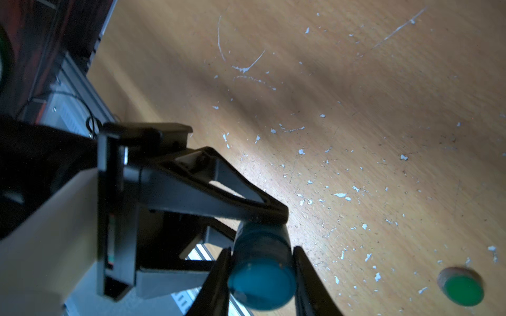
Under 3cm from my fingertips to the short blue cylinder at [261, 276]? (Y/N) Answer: Y
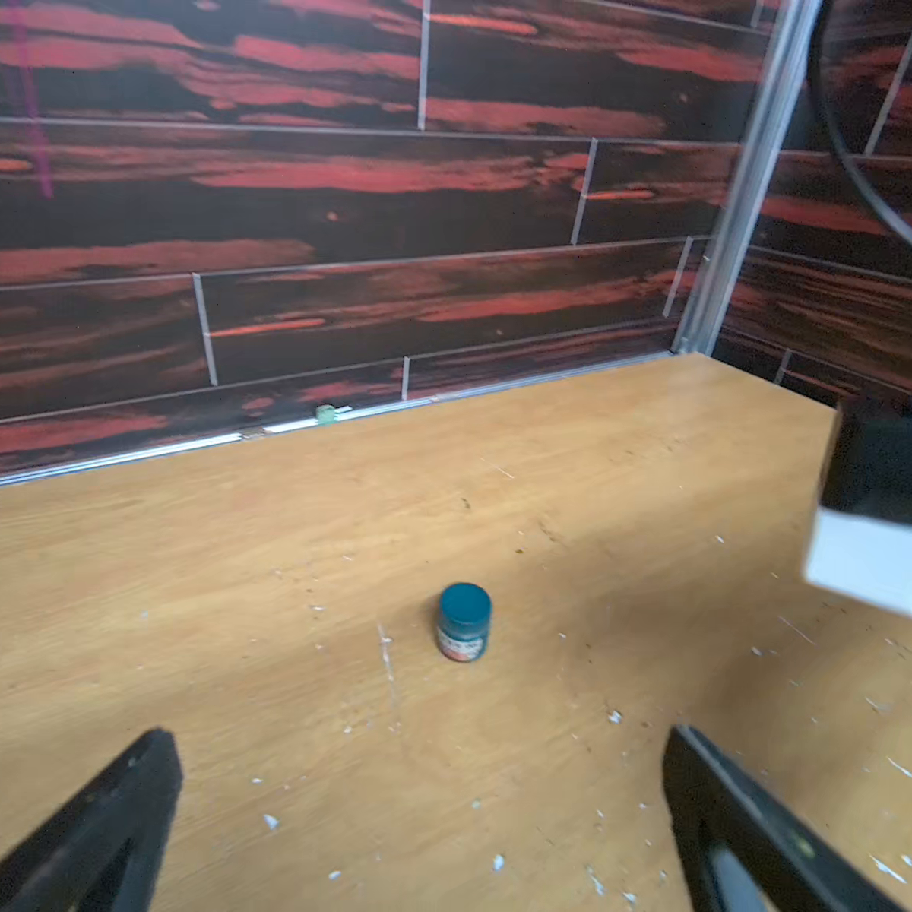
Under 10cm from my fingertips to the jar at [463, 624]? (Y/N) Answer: N
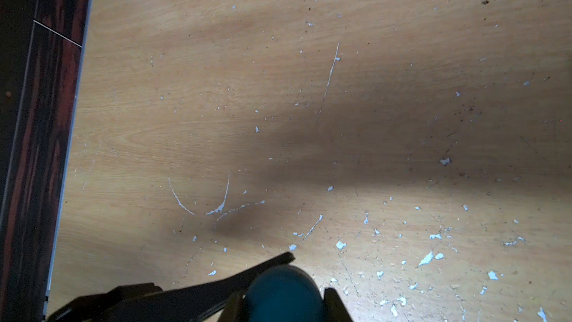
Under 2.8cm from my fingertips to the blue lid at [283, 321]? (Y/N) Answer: Y
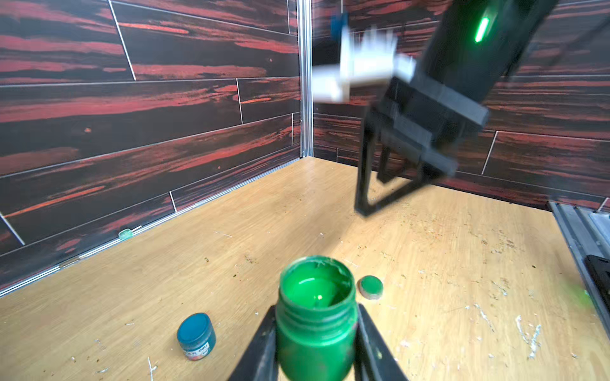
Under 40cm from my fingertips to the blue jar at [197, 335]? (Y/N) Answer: Y
